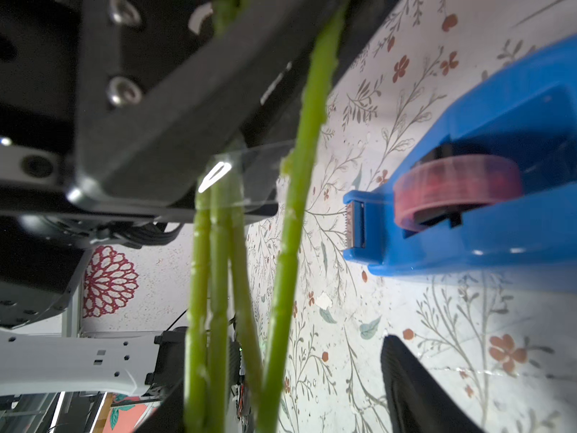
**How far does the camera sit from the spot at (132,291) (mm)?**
699mm.

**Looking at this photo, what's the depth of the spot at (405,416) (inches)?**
3.1in.

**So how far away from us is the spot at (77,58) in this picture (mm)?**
70mm.

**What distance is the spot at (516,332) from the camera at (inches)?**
3.5in.

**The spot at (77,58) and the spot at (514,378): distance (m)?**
0.177m.

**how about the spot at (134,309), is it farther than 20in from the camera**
Yes.

